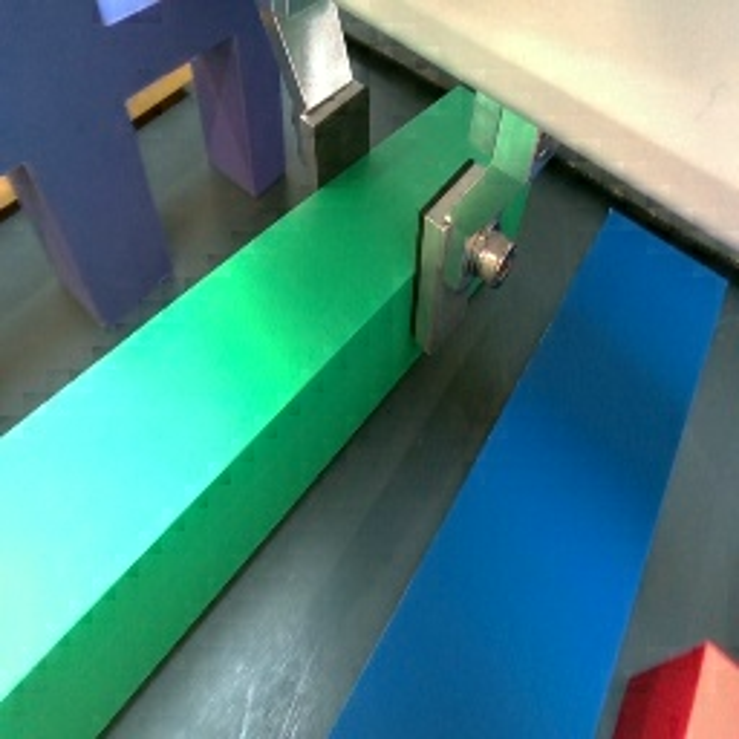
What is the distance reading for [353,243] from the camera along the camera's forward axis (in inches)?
5.17

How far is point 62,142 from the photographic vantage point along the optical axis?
12.0cm

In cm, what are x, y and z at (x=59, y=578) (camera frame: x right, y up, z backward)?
(-5.8, -3.0, -8.5)

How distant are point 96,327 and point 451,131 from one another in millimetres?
137

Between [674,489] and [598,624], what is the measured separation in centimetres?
7.8

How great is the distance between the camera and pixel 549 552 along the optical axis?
9.3 cm

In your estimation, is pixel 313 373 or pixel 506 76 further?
pixel 313 373

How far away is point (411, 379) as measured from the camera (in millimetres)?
155

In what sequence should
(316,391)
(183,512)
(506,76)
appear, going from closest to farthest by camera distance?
(506,76) < (183,512) < (316,391)

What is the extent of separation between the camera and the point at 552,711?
79 millimetres

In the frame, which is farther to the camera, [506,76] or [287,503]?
[287,503]

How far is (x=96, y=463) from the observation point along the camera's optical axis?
96mm

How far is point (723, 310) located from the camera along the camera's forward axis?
18.1 centimetres

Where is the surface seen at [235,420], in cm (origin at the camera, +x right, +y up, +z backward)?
(-2.9, -0.9, -10.3)

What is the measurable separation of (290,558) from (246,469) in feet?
0.103

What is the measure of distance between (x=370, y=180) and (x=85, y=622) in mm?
117

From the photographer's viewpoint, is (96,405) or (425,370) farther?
(425,370)

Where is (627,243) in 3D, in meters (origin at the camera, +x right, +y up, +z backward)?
(0.083, 0.029, -0.138)

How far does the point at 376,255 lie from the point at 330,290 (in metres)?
0.017

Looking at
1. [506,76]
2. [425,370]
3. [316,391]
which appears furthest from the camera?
[425,370]

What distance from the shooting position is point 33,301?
0.529 feet

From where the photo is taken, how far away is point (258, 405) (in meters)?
0.104

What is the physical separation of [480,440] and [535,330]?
0.148 feet
